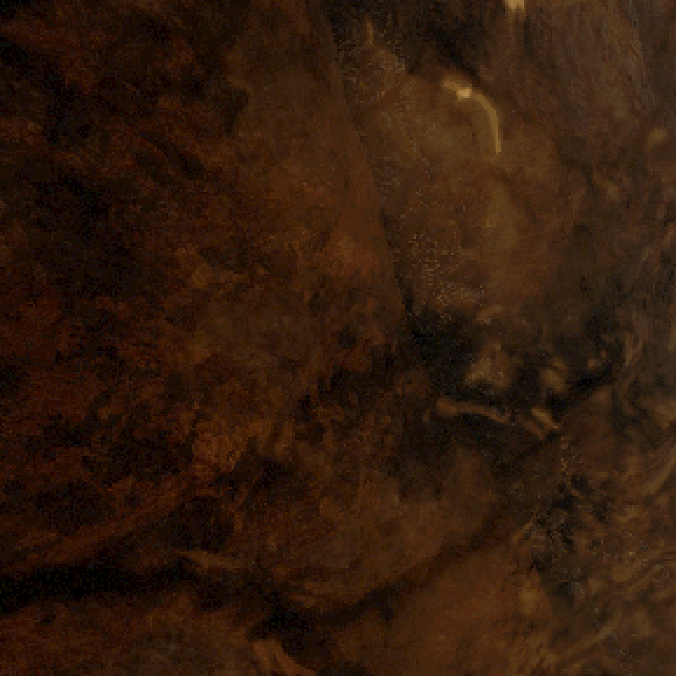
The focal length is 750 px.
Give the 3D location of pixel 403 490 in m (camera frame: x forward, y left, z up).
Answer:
(2.53, -0.23, -0.52)

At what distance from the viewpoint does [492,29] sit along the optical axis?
10.3 feet

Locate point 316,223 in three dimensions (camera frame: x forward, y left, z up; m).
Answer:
(2.42, 0.06, 0.37)

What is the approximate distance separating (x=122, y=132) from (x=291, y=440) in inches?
37.5

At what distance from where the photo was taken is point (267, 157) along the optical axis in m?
2.30

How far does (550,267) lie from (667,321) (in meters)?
1.25

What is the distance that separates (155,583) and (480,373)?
1788 millimetres

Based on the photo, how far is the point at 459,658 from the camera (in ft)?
7.95

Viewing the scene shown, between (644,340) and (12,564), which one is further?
(644,340)

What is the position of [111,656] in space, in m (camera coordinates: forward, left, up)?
(1.93, 0.56, -0.80)

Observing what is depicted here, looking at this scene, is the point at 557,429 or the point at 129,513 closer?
the point at 129,513

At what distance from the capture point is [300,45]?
8.08 ft

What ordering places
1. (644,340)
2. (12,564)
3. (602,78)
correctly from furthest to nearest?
(644,340)
(602,78)
(12,564)

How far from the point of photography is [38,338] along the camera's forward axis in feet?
5.63

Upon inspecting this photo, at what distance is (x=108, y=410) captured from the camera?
5.83 ft

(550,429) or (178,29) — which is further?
(550,429)

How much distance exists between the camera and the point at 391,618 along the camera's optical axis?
2444mm

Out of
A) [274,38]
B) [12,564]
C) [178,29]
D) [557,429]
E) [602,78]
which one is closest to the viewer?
[12,564]

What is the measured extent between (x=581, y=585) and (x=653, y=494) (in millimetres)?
527

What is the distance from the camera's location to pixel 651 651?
3107mm

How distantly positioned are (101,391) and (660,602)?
8.58 ft

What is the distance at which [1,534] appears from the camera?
5.62 ft

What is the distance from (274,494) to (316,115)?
4.01ft
